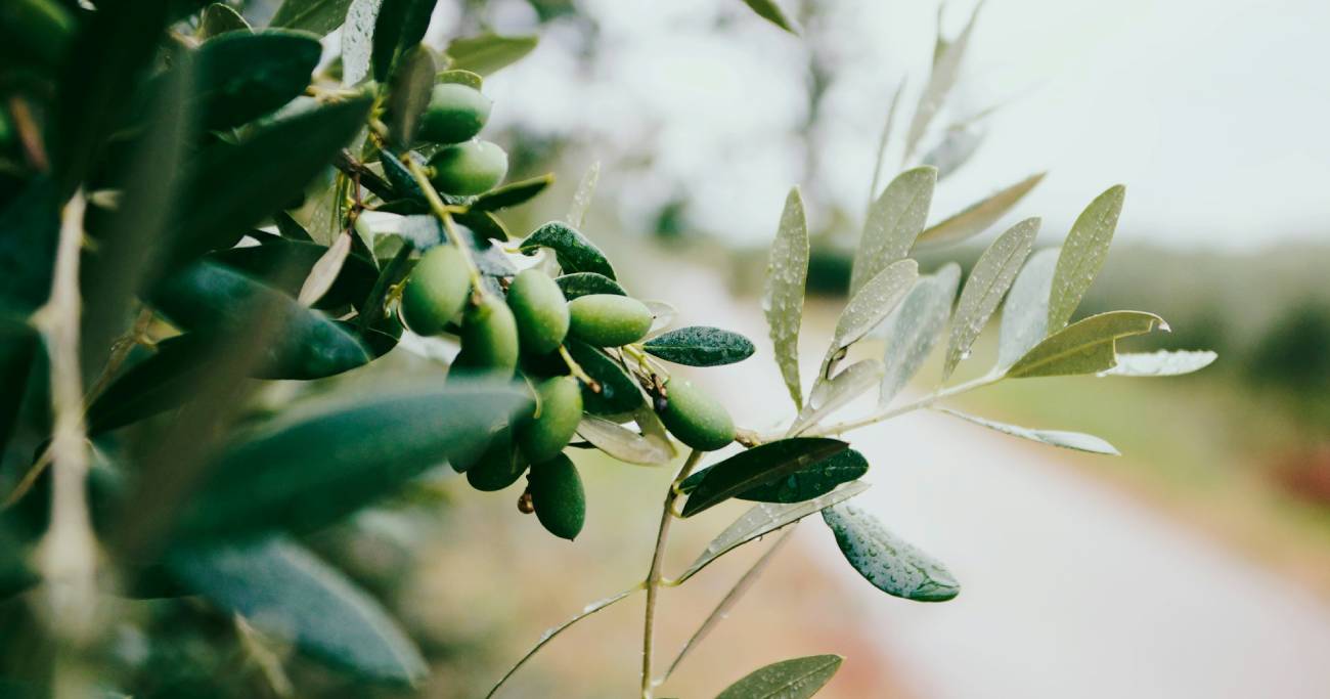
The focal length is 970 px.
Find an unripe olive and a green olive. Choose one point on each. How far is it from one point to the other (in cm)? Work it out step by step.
Unripe olive: at (435, 291), depth: about 23.0 cm
Green olive: at (550, 420), depth: about 24.3 cm
Gap across the image: about 4.1 cm
Depth gap = 24.3 - 23.0 = 1.3 cm
Distance = sqrt(gap across the image^2 + depth gap^2) = sqrt(4.1^2 + 1.3^2) = 4.3 cm
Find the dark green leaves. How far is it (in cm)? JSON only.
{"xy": [344, 456], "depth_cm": 14.4}
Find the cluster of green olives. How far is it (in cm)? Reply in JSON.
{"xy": [548, 375], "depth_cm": 26.7}
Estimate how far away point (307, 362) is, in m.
0.207
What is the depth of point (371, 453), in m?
0.144
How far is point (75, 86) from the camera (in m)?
0.169
